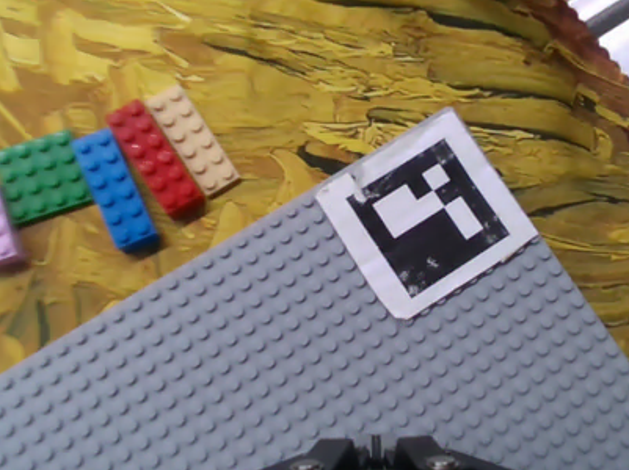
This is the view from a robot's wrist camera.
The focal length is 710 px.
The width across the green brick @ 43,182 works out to 3.1 cm.
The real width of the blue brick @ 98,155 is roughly 1.6 cm.
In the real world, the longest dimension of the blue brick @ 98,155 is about 5.1 cm.
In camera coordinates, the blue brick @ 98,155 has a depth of 28.7 cm.
